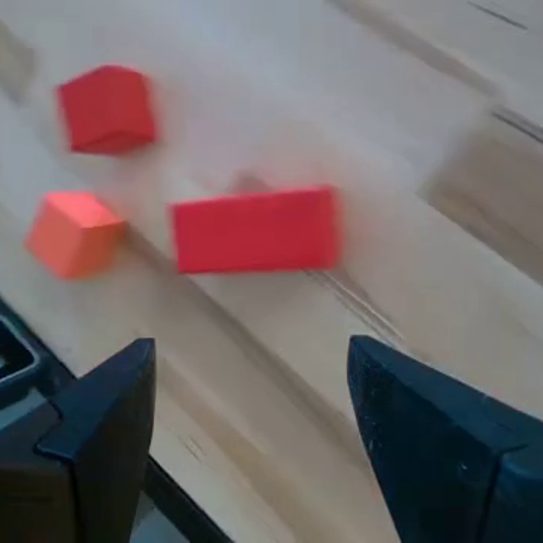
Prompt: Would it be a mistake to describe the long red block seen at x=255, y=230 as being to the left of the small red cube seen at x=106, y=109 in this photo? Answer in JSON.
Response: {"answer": "yes"}

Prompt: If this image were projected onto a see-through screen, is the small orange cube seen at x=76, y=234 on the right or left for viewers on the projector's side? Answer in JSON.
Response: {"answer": "left"}

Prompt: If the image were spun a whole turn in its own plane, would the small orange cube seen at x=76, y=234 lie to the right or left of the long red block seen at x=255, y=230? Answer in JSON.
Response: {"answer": "left"}

